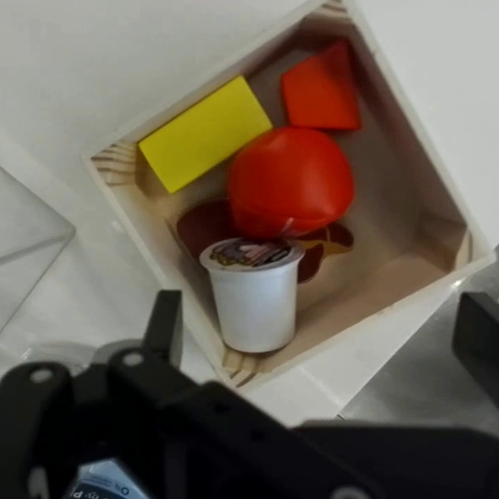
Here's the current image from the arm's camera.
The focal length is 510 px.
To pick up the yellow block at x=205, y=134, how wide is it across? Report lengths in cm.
That'd be about 2.9 cm.
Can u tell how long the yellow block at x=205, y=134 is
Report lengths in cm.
6.0 cm, roughly.
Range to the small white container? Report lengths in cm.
I'd estimate 23.0 cm.
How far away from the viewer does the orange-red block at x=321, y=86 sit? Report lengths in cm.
Depth: 22.5 cm.
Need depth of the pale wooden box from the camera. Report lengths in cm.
24.4 cm.
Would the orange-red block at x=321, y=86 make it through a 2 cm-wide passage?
no
